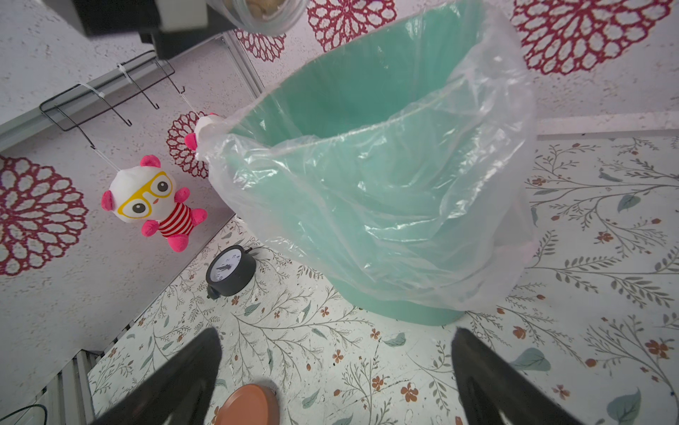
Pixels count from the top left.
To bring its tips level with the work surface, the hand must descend 21.8cm.
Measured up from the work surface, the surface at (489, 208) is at 20.4cm.
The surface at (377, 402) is 0.0cm above the work surface.
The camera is 31.1cm above the work surface.
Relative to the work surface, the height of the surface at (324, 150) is 25.8cm.
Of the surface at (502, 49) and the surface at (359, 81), the surface at (359, 81) is lower.
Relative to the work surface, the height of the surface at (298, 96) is 24.0cm.
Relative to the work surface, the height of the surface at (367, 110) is 18.6cm.
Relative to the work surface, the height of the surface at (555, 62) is 9.5cm.
